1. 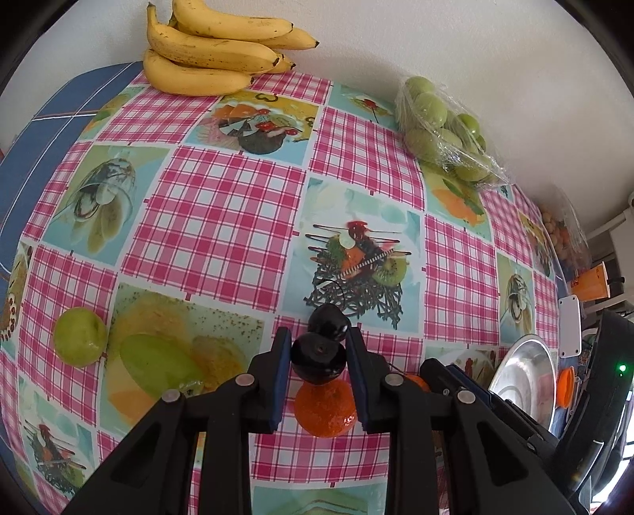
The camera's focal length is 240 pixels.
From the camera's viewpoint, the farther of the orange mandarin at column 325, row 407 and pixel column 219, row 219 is pixel column 219, row 219.
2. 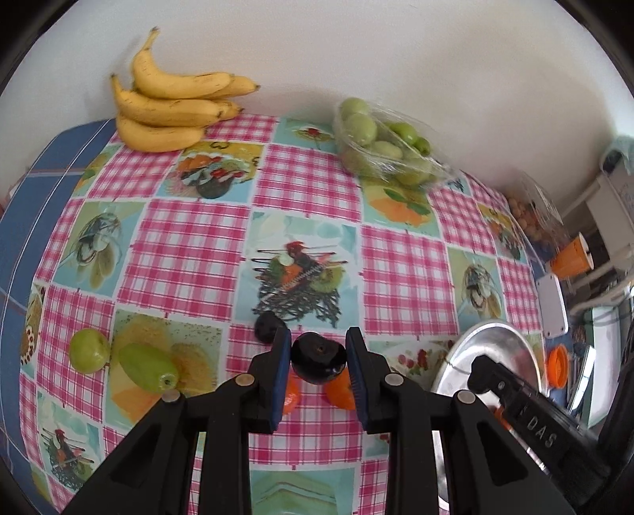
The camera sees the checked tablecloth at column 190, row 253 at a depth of 216 millimetres.
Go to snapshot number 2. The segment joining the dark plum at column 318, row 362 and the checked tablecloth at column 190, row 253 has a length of 173 millimetres.
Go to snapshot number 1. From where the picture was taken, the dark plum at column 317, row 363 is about 113 millimetres away.
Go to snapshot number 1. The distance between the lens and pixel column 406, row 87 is 221 millimetres.
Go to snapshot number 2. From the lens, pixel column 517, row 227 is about 375 millimetres away.
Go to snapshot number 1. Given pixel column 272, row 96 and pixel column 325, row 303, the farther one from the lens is pixel column 272, row 96.
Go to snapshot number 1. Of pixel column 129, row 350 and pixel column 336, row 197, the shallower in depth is pixel column 129, row 350.
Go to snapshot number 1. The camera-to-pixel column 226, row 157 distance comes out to 186 millimetres.
